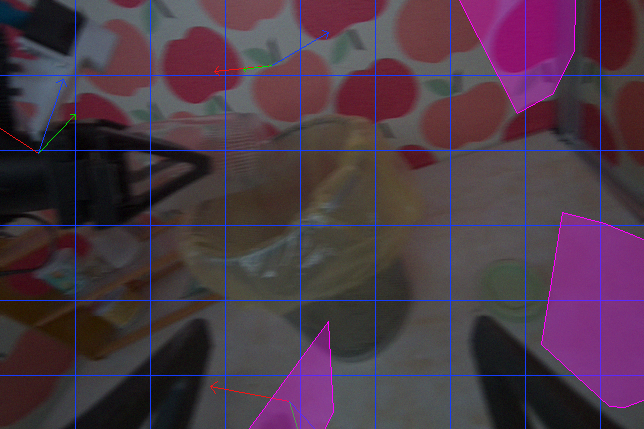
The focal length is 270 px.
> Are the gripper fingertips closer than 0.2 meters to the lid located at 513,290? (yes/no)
no
